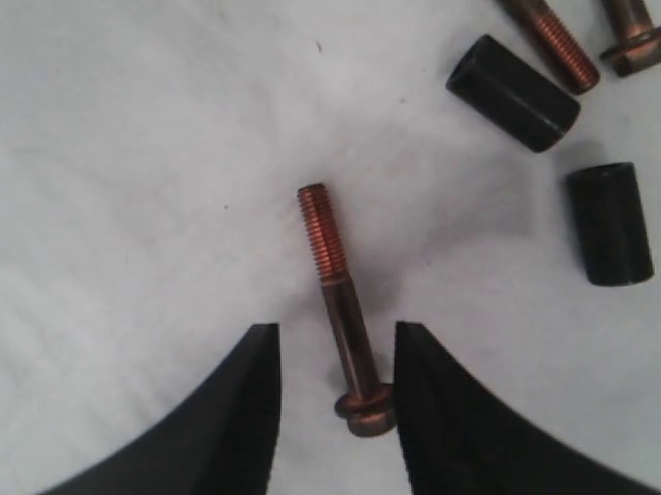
camera depth of the spot at pixel (129, 188) (mm)	144
farther from lens, the spot at pixel (199, 435) or the spot at pixel (515, 304)	spot at pixel (515, 304)
est. distance the spot at pixel (307, 456) to the spot at pixel (62, 296) (mm)	86
camera-to-spot at pixel (560, 132) distance (mm)	140
the spot at pixel (62, 296) distance from lens (mm)	145
shallower of the spot at pixel (143, 464) and the spot at pixel (307, 456)	spot at pixel (143, 464)
distance from the spot at pixel (143, 464) to the spot at pixel (560, 132) (mm)	127
true distance the spot at pixel (199, 435) to the spot at pixel (515, 304) (mm)	115
